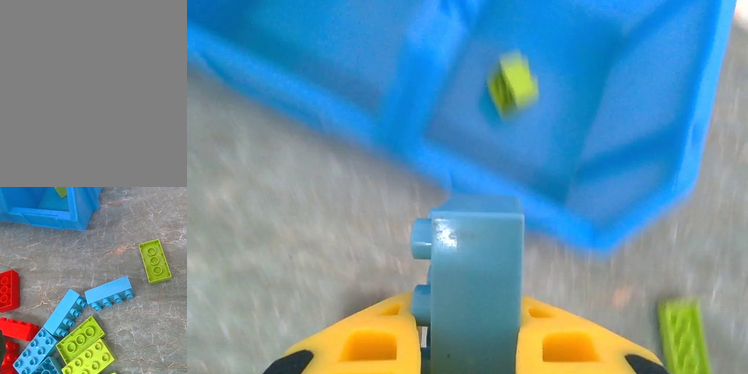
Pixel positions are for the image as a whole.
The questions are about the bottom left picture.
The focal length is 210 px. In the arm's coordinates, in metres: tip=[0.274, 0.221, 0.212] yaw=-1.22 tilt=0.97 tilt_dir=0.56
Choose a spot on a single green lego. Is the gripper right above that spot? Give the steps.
Single green lego: pixel (155, 260)
Spot straight below the gripper: (149, 359)
Offset right in the image ≈ 0.023 m
Offset up in the image ≈ 0.132 m
Image right, in the arm's axes = (cos(yaw), sin(yaw)) = (cos(-1.22), sin(-1.22)) = (0.344, -0.939)
Image up, in the arm's axes = (-sin(yaw), cos(yaw)) = (0.939, 0.344)
Move = offset right × image right + offset up × image up = 0.023 × (0.344, -0.939) + 0.132 × (0.939, 0.344) = (0.132, 0.024) m
Target = tip + move = (0.274, 0.221) + (0.132, 0.024) = (0.406, 0.245) m
Length of the move = √(0.132² + 0.024²) = 0.134 m
Lined up (within 0.02 m)? 0.134 ≥ 0.02, so no
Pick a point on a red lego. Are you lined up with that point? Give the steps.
Red lego: pixel (6, 290)
Spot straight below the gripper: (149, 359)
Offset right in the image ≈ -0.216 m
Offset up in the image ≈ 0.103 m
Image right, in the arm's axes = (cos(yaw), sin(yaw)) = (cos(-1.22), sin(-1.22)) = (0.344, -0.939)
Image up, in the arm's axes = (-sin(yaw), cos(yaw)) = (0.939, 0.344)
Move = offset right × image right + offset up × image up = -0.216 × (0.344, -0.939) + 0.103 × (0.939, 0.344) = (0.022, 0.238) m
Target = tip + move = (0.274, 0.221) + (0.022, 0.238) = (0.296, 0.459) m
Length of the move = √(0.022² + 0.238²) = 0.239 m
Lined up (within 0.02 m)? 0.239 ≥ 0.02, so no
